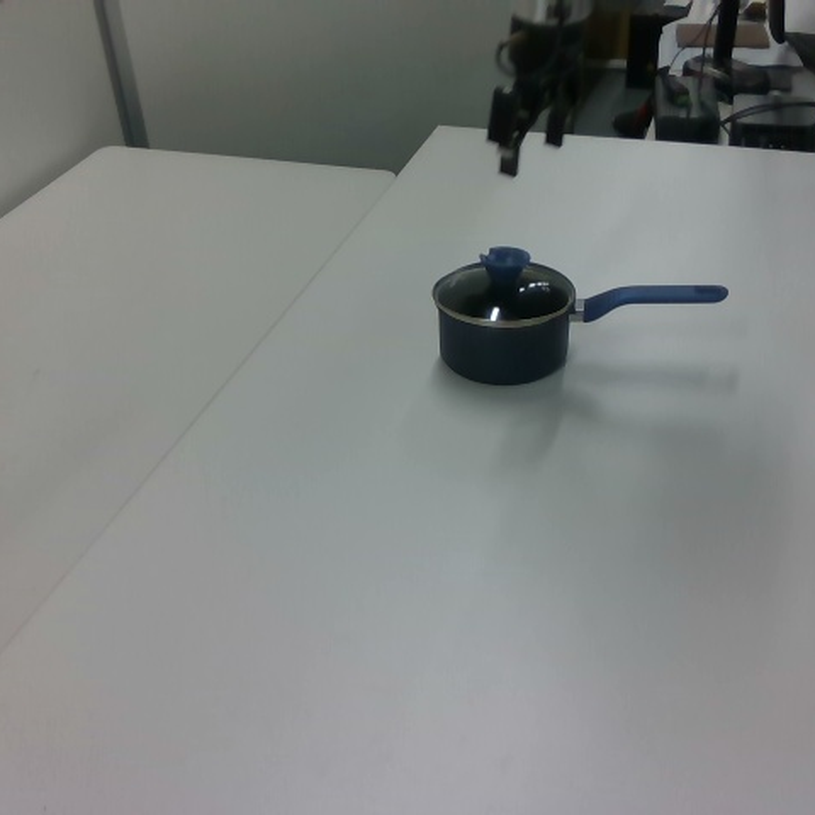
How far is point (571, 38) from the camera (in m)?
1.053
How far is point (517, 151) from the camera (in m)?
1.121
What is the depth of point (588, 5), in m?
1.035
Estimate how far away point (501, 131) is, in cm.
111.1
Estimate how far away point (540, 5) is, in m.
1.020
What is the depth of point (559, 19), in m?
1.027
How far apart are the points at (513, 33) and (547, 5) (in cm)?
5.6
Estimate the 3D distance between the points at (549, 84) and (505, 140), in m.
0.083
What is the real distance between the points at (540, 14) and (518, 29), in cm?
3.6
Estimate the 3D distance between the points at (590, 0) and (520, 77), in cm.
10.0
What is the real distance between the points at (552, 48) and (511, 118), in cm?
7.8
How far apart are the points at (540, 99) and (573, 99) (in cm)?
9.2
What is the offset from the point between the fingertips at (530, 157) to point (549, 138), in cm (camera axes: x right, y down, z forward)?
2.5, -2.7, 2.3
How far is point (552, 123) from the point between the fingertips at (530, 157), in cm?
5.0
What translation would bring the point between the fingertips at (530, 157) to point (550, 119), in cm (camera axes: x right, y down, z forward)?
2.4, -4.5, 0.8
